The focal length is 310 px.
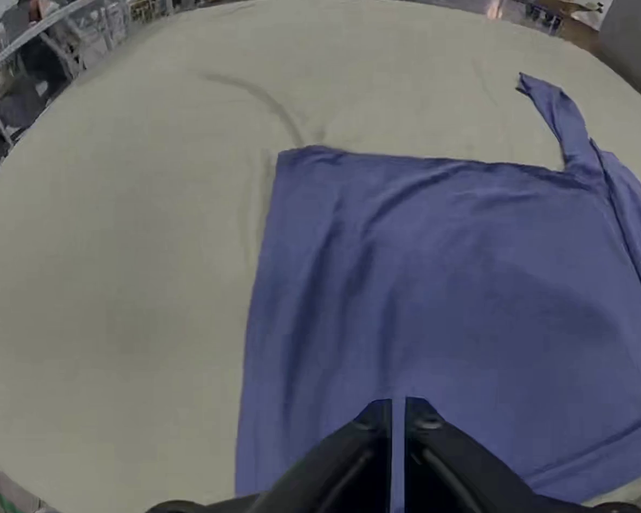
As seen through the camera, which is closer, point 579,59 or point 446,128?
point 446,128

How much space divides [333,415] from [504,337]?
0.500 ft

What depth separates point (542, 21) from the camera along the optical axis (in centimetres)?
322.4

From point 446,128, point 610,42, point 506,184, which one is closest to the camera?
point 506,184

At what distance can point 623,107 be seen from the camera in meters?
0.492

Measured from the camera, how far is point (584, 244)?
261 millimetres

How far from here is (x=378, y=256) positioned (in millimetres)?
271

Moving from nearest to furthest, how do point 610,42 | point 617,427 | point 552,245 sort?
point 617,427, point 552,245, point 610,42

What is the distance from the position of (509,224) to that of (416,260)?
0.120m

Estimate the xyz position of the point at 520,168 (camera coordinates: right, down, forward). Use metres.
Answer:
(0.251, -0.118, 0.328)

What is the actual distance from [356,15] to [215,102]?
0.583 meters

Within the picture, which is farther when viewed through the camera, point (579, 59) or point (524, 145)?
point (579, 59)

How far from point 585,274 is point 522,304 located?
102 mm

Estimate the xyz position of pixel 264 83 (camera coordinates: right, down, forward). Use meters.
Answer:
(-0.106, -0.286, 0.470)

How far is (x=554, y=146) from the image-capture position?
36.3 centimetres

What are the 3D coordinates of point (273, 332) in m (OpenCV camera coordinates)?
(-0.038, 0.058, 0.237)

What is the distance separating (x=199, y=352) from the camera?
0.237 metres

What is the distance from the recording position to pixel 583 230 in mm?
272

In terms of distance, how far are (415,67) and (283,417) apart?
589mm

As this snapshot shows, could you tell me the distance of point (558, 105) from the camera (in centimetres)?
42.5

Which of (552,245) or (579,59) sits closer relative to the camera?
(552,245)

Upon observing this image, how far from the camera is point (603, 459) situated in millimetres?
146

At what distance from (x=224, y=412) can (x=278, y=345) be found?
0.068 metres
